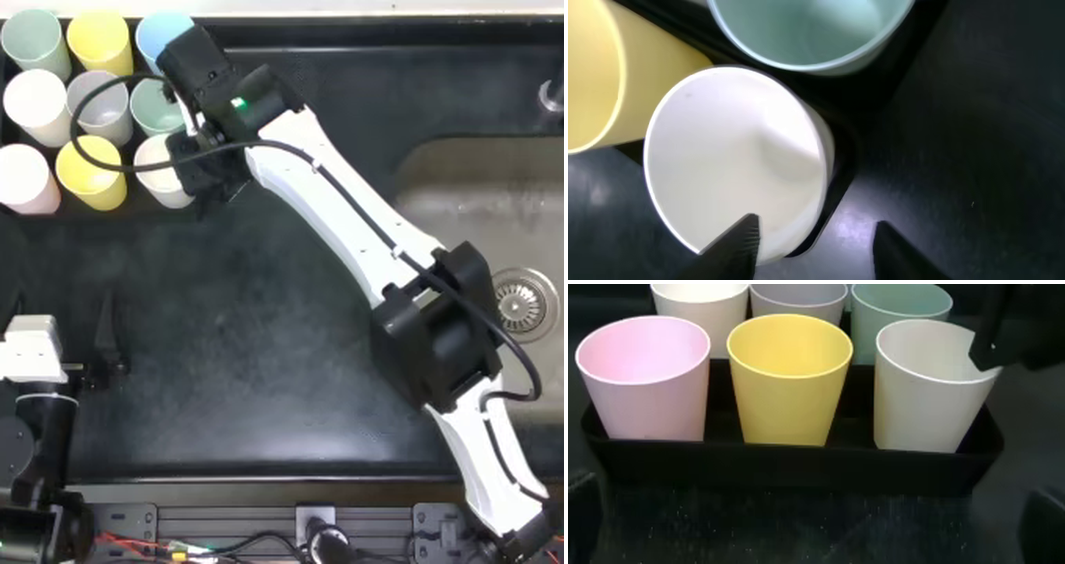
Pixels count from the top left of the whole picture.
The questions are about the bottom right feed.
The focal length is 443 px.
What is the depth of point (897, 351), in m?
0.312
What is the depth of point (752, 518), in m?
0.280
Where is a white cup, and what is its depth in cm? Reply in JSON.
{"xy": [927, 389], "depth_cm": 26.6}
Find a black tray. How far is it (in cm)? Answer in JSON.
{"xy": [784, 463], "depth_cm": 27.9}
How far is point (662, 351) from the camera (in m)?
0.300
